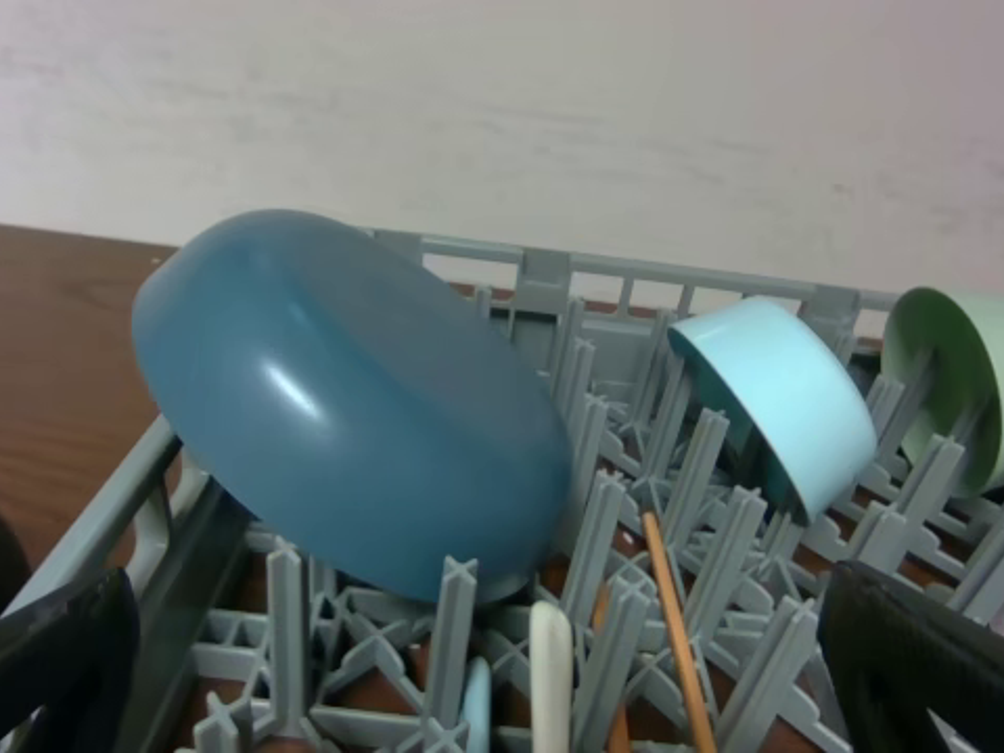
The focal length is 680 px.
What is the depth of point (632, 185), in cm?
54.7
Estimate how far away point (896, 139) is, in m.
0.523
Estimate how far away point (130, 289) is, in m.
0.532
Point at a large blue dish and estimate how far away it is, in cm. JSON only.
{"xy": [354, 404], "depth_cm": 21.1}
